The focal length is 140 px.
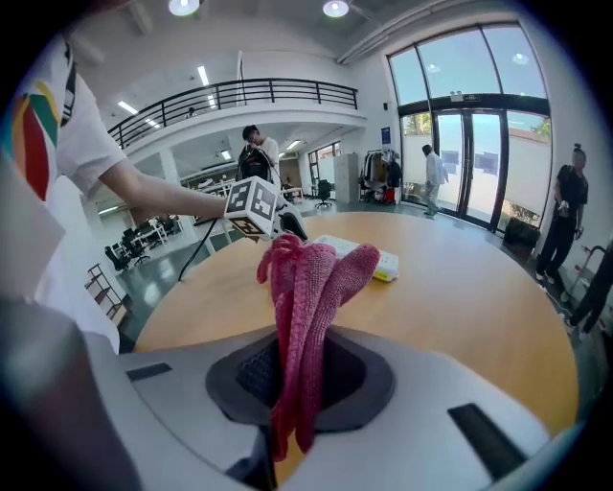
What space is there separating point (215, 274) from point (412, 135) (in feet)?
15.45

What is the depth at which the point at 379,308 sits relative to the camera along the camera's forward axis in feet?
0.69

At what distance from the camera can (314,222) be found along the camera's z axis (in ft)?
2.14

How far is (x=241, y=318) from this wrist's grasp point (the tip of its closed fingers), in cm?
17.2

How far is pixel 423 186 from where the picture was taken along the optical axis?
2.86 m

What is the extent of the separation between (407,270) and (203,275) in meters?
0.53

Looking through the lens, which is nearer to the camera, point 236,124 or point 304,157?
point 236,124

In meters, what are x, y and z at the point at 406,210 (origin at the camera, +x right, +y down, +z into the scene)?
(2.577, -1.041, 3.088)

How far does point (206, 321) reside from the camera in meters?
0.23

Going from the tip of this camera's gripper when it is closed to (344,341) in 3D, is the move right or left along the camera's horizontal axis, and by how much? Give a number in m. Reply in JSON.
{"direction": "right", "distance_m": 0.030}

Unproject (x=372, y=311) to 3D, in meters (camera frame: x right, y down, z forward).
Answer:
(0.111, 0.095, 0.210)

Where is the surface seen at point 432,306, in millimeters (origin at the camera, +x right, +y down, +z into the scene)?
(218, 91, 188)

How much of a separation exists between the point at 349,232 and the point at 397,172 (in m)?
3.91

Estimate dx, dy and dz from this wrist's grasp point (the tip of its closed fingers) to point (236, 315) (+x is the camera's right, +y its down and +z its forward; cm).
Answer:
(-11.6, 6.2, 13.3)

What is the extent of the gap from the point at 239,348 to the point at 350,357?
5.6cm

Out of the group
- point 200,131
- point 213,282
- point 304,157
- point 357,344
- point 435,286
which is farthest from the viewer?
point 304,157

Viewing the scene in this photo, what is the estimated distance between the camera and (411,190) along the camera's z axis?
321.1cm

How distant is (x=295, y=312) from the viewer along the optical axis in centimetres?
7.9

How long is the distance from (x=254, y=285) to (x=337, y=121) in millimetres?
4741

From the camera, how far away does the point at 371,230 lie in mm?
493

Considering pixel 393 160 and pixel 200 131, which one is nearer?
pixel 200 131

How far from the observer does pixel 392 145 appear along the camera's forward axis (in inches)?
113.66

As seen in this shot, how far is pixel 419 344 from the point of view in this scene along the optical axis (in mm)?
144

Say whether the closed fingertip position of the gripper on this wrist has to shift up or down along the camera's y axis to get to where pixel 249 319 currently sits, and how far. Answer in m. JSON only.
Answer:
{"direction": "down", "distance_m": 0.064}

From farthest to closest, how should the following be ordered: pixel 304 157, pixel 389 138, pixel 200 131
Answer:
pixel 304 157 → pixel 389 138 → pixel 200 131

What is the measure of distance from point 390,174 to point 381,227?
12.308 feet
